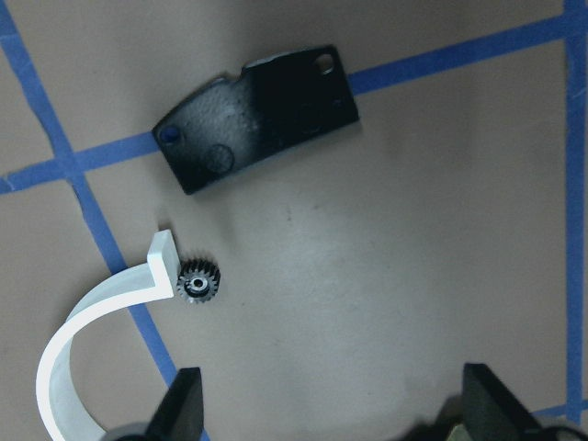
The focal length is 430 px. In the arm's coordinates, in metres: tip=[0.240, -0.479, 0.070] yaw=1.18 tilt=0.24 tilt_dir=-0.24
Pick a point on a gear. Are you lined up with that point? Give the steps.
Gear: at (198, 279)
Where the gripper would land: (314, 276)
Error right in the image: about -0.061 m
Error up in the image: about 0.004 m
Image right, in the arm's axes = (cos(yaw), sin(yaw)) = (cos(1.18), sin(1.18)) = (0.381, 0.925)
Image up, in the arm's axes = (-sin(yaw), cos(yaw)) = (-0.925, 0.381)
Move = error right * image right + error up * image up = -0.061 * (0.381, 0.925) + 0.004 * (-0.925, 0.381) = (-0.027, -0.055) m
Goal = tip + move = (0.240, -0.479) + (-0.027, -0.055) = (0.213, -0.534) m
Distance to move = sqrt((-0.027)^2 + (-0.055)^2) = 0.061 m
Lined up (within 0.02 m)? 0.061 >= 0.02, so no
